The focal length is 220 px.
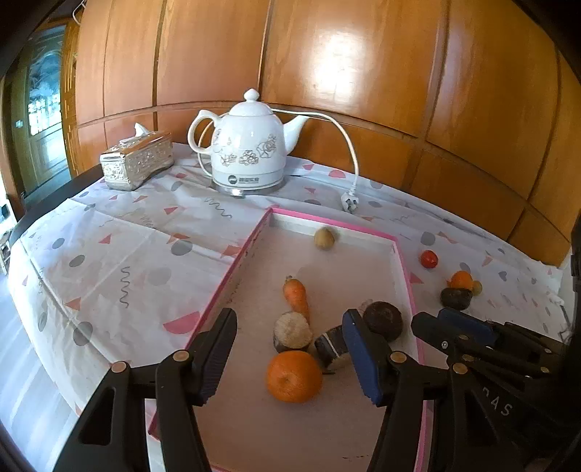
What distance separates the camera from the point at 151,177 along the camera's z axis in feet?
1.430

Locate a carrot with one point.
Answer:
(296, 295)

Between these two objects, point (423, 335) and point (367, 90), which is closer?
point (423, 335)

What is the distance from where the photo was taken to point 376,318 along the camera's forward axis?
0.189 metres

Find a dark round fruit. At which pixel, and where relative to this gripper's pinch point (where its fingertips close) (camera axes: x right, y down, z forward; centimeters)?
(382, 320), offset (8.7, 2.8, 5.6)

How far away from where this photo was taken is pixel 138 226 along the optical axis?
0.964 feet

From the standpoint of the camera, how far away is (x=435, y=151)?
38.8cm

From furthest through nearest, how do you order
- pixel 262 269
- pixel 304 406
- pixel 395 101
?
pixel 395 101, pixel 262 269, pixel 304 406

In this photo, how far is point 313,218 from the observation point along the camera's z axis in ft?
1.006

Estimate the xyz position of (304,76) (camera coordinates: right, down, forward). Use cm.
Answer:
(3.5, -38.8, 37.9)

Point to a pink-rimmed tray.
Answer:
(363, 266)

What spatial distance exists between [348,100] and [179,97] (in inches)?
18.40

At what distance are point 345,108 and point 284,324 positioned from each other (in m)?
0.453

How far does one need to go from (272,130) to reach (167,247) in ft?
0.841

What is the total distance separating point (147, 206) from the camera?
346 millimetres

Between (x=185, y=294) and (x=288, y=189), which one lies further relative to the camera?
(x=288, y=189)

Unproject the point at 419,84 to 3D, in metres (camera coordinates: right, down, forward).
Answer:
(0.276, -0.356, 0.308)

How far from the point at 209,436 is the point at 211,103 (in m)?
0.664

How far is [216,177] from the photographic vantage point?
1.285 feet

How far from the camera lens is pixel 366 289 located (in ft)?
0.810

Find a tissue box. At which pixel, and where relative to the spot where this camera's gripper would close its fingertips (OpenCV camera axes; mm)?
(138,160), offset (-331, -238, 248)

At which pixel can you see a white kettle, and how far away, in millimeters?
(250, 145), 340 millimeters

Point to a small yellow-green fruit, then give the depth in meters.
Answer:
[324, 237], 0.290 meters
